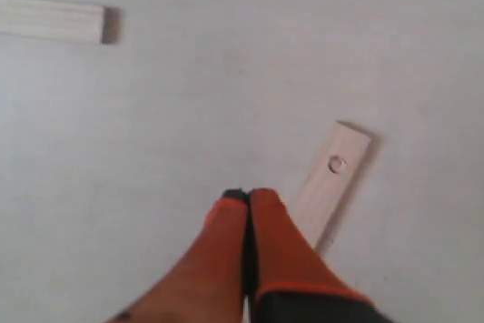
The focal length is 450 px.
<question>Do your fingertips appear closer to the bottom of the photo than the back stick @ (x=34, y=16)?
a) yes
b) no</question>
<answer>a)</answer>
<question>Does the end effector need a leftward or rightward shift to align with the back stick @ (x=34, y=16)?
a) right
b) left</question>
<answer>b)</answer>
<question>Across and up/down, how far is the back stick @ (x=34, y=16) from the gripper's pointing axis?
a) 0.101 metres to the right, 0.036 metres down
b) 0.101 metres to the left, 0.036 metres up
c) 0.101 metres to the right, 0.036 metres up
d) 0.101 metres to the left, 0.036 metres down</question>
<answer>b)</answer>
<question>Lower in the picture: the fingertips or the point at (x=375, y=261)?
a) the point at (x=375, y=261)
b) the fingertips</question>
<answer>a)</answer>
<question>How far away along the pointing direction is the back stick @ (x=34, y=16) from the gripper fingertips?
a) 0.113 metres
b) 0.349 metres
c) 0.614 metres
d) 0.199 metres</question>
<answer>a)</answer>
